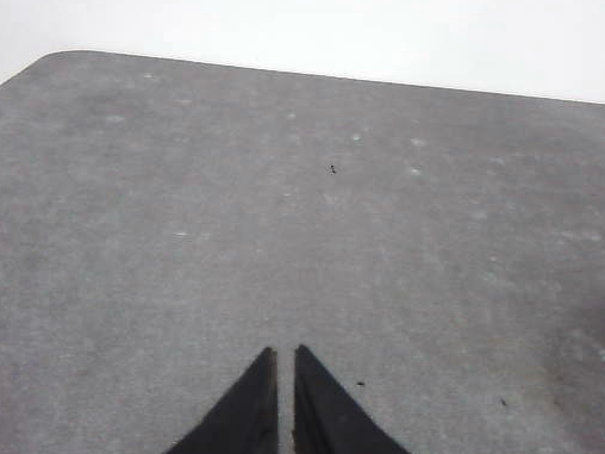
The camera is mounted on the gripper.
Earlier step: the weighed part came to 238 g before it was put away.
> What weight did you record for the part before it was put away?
238 g
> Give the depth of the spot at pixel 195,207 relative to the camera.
403 millimeters
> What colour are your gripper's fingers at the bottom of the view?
Your gripper's fingers are black.
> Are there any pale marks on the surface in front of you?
Yes, there are several.
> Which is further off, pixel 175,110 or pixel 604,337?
pixel 175,110
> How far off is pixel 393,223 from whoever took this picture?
416 millimeters
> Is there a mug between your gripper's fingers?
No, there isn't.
